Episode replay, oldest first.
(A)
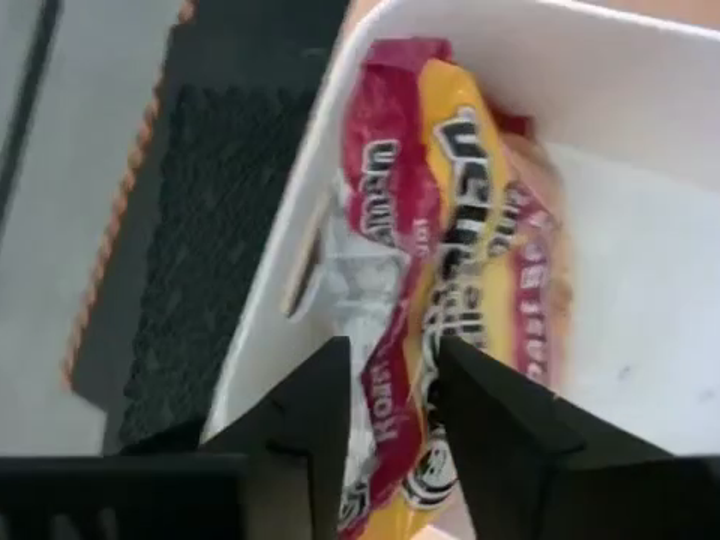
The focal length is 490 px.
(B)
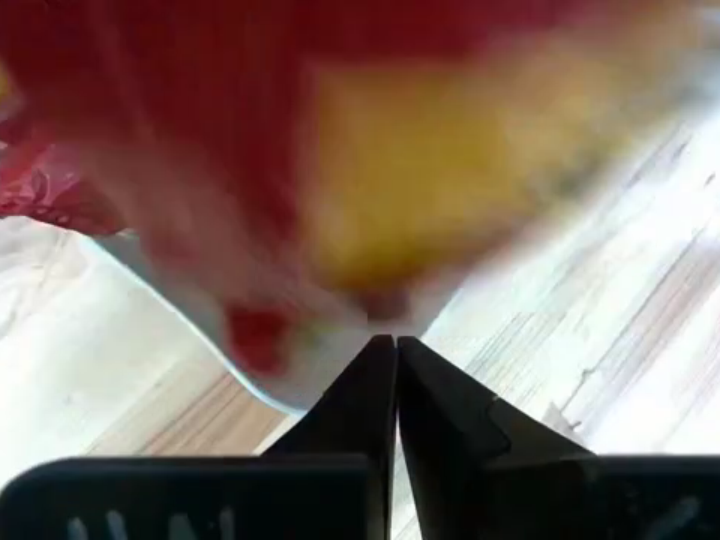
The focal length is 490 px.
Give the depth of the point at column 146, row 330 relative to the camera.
Maybe 0.163 metres.
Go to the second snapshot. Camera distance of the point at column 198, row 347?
I'd say 0.170 metres.
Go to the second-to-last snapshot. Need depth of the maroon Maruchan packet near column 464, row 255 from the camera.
0.105 metres, roughly.
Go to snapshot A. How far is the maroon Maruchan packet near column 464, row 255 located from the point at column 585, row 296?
They're about 0.094 metres apart.
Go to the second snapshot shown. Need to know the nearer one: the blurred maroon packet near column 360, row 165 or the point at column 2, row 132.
That would be the point at column 2, row 132.
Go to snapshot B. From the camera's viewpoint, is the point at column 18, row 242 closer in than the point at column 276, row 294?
Yes
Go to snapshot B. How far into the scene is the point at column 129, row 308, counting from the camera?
Looks like 0.161 metres.
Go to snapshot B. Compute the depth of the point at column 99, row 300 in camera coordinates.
Looks like 0.158 metres.
